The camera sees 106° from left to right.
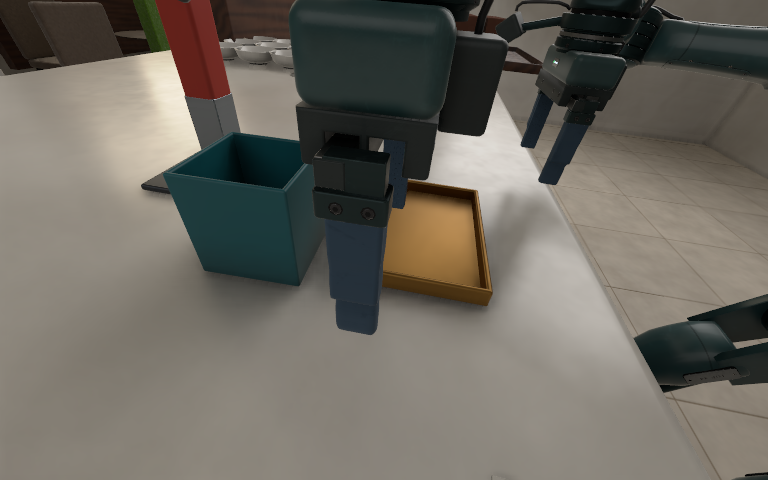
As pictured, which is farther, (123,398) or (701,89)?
(701,89)

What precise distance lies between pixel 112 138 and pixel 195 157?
37.0 cm

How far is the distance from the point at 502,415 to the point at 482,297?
0.288ft

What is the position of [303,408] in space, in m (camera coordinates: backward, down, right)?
(-0.181, 0.104, -0.050)

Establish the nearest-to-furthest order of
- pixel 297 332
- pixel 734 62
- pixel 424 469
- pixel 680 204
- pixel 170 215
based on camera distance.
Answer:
pixel 424 469, pixel 297 332, pixel 170 215, pixel 734 62, pixel 680 204

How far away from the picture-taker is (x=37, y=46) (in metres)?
2.475

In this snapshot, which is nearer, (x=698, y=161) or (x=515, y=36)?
(x=515, y=36)

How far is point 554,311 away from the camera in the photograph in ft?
0.842

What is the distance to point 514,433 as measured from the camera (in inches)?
7.07

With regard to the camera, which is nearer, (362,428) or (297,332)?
(362,428)

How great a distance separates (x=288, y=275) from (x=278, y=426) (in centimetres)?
11.0

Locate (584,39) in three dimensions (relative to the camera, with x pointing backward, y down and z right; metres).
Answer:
(-0.299, -0.204, 0.204)

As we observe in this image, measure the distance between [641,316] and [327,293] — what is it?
1.835m

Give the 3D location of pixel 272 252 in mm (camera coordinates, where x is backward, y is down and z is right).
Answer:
(-232, 10, -88)

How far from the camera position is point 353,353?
0.212 meters

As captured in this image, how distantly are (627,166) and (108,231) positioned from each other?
155.28 inches

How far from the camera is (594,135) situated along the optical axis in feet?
12.257

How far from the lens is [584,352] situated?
0.746 feet

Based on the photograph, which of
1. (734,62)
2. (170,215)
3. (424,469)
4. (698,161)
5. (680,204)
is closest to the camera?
(424,469)

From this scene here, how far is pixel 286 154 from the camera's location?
27.1 cm

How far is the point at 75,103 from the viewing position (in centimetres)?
55.9

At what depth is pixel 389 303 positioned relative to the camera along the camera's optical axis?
0.249m

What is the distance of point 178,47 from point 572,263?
1.502 feet
